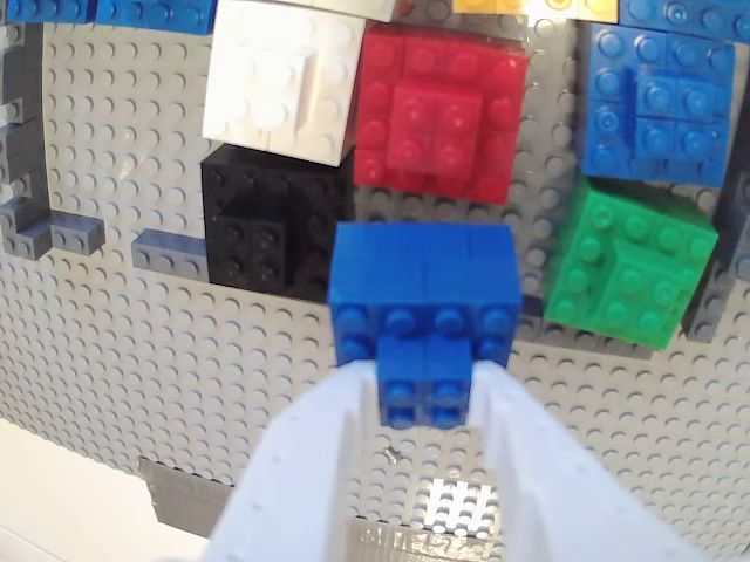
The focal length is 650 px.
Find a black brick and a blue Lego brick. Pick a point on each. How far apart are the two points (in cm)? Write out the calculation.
Black brick: at (264, 224), depth ≈ 13.3 cm
Blue Lego brick: at (424, 294), depth ≈ 11.4 cm
Offset in the image plane ≈ 3.6 cm
Depth offset = 13.3 − 11.4 = 1.9 cm
Distance = √(offset in the image plane² + depth offset²) = √(3.6² + 1.9²) = 4.1 cm
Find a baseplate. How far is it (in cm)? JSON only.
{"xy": [142, 340], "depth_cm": 19.7}
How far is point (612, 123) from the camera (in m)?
0.12
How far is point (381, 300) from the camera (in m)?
0.11
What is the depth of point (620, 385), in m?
0.17
